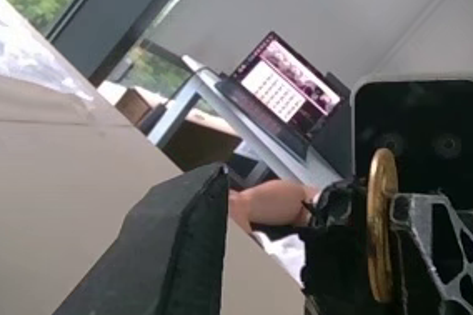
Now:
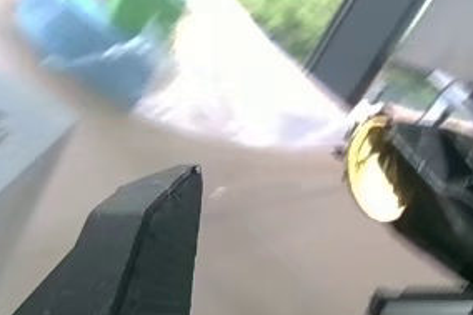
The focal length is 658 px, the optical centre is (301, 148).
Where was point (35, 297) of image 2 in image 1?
on the gripper
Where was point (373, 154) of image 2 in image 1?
moved
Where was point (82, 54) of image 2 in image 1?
out of view
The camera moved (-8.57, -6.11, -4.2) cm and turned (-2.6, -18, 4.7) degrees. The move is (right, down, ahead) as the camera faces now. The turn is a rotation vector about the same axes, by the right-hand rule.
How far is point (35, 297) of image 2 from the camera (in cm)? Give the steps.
Same point in image 1: it moves with the camera, so can't triangulate
Depth by eye ≈ 7.0 cm
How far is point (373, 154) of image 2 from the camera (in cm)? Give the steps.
Same point in image 1: it moved, so can't triangulate
Depth by eye ≈ 14.0 cm
